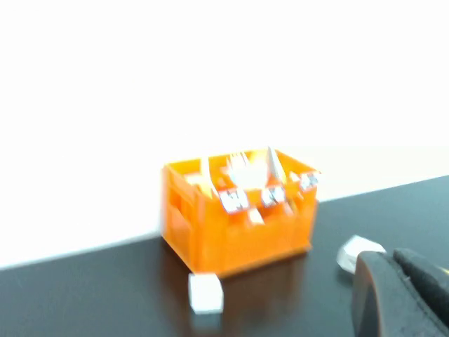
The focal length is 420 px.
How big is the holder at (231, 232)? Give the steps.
Actual size ~ 23.3 cm
Edges: (163, 213), (315, 213)
Size in pixels = 315 - 163 = 152 px
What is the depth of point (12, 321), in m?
0.49
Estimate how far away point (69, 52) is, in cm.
52.1
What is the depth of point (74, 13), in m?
0.51
